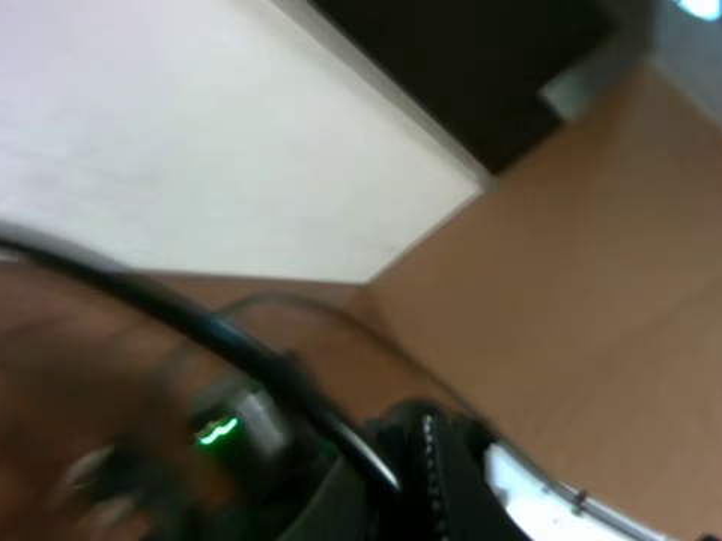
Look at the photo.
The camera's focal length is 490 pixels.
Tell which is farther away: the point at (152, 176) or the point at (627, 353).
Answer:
point at (627, 353)
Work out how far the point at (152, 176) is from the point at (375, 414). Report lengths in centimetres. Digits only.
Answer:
54.3
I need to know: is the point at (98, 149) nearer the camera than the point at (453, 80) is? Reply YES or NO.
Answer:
YES
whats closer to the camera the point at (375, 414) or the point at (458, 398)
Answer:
point at (375, 414)
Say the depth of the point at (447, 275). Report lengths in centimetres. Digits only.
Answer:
109.0
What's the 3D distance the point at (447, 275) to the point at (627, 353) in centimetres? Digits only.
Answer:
40.2
